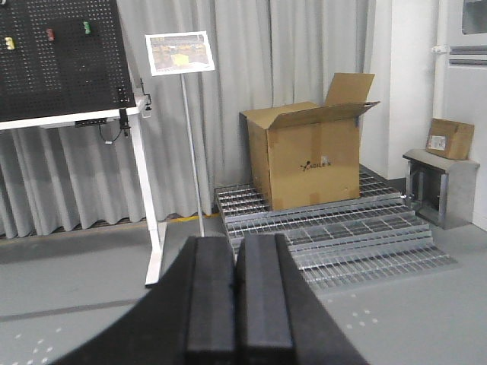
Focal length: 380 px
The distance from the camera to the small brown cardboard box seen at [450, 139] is 203.5 centimeters.
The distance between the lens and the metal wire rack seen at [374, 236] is 182.9 centimeters.
